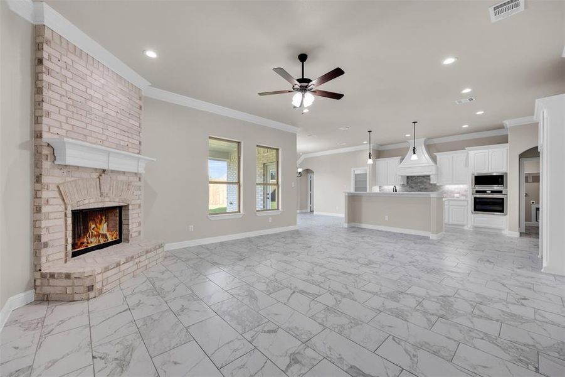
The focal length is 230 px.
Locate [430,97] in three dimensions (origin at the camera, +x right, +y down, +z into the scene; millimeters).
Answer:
(2846, -1755, 4461)

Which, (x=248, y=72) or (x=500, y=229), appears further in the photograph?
(x=500, y=229)

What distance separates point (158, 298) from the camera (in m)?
2.48

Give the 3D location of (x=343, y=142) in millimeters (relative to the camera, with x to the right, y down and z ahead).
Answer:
(2335, -1751, 8812)

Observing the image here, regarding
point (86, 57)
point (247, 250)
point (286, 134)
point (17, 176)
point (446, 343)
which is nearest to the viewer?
point (446, 343)

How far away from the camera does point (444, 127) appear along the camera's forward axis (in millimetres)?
6625

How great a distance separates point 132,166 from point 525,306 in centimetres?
510

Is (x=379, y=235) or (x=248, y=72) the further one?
(x=379, y=235)

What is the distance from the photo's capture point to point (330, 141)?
28.6 feet

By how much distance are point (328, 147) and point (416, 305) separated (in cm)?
806

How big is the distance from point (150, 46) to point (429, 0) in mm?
3120

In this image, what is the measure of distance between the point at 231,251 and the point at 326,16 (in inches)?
150

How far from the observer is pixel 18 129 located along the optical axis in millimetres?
2279

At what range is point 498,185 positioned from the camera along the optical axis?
6.41 meters

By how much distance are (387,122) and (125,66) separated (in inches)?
228

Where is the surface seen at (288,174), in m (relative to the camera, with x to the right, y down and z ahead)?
(0.18, -0.39, 6.66)

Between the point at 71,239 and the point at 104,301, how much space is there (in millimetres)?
879

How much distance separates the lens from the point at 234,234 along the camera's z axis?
5355 mm

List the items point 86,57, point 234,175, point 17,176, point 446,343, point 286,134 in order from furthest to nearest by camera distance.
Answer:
point 286,134, point 234,175, point 86,57, point 17,176, point 446,343

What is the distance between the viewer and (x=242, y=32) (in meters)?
2.65

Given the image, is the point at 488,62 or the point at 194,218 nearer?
the point at 488,62

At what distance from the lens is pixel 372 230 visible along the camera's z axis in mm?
6715

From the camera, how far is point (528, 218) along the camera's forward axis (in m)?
7.89
